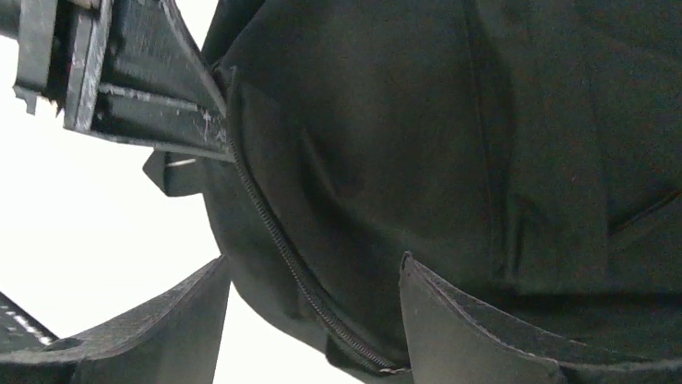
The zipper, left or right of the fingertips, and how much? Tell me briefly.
Best guess: 1.9cm to the right.
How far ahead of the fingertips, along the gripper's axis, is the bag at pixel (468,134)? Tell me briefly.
I'd say 10.2cm.
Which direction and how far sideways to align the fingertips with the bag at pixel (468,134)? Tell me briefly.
About 8.8cm to the right.
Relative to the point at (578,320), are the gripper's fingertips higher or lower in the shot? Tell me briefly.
In the shot, the gripper's fingertips appear higher than the point at (578,320).
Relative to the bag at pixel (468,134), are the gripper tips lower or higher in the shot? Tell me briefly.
The gripper tips are lower in the shot.
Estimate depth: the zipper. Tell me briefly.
That's 20.9cm.
